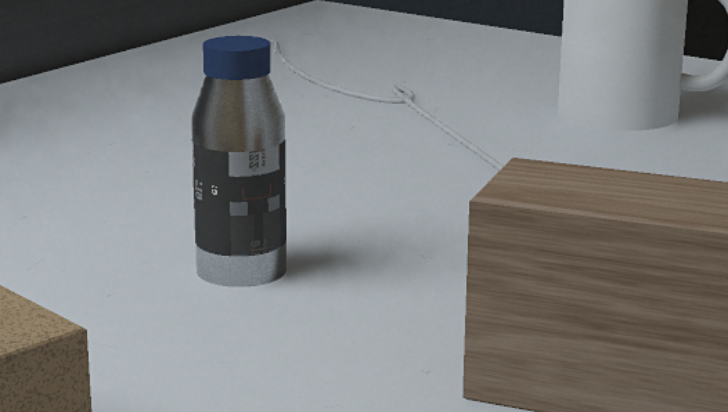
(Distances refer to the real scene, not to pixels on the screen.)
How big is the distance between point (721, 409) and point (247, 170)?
0.24 metres

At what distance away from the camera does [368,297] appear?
0.68m

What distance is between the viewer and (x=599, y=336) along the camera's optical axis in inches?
21.94

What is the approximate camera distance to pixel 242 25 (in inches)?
47.60

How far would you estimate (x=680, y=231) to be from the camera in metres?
0.53

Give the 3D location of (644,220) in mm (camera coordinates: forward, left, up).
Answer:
(539, -98, -5)

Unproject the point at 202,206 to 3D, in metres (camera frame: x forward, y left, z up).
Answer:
(0.687, 0.073, 0.000)

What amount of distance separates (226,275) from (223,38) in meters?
0.11

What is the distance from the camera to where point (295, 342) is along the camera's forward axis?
636mm

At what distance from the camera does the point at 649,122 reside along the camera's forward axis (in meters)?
0.94

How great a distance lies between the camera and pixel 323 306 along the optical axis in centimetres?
67.2

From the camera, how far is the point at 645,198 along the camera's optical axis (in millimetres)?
560

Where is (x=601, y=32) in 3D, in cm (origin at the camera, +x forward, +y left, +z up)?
(91.9, -14.1, 10.4)

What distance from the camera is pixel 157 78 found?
1051 millimetres
